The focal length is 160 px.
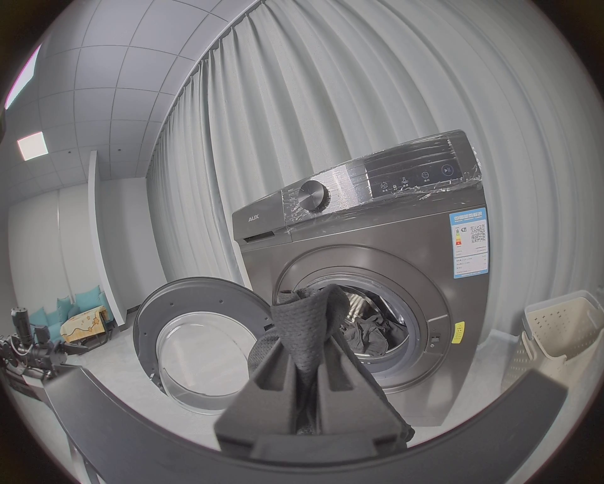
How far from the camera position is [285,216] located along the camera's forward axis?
0.37 meters

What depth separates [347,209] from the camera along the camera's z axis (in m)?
0.28

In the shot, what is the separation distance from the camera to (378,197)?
0.829 ft

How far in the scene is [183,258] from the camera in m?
1.95

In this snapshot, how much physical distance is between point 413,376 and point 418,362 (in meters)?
0.06

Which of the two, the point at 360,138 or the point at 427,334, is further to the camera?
the point at 360,138

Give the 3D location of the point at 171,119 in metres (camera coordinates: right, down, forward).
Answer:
(-1.940, -1.807, 1.635)

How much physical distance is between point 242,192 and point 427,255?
1064mm

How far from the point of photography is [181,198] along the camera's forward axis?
1.63 m

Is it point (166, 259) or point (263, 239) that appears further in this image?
point (166, 259)

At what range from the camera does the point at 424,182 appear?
0.21 metres

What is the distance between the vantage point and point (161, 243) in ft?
8.92

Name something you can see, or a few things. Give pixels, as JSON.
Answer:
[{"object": "cream perforated laundry basket", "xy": [560, 327]}]

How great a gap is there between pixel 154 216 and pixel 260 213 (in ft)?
13.00

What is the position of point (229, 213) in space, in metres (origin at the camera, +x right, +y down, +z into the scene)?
(-0.543, -0.212, 1.136)

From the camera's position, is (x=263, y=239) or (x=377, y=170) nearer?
(x=377, y=170)

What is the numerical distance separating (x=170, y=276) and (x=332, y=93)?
3.73 meters

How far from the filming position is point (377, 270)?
298 mm
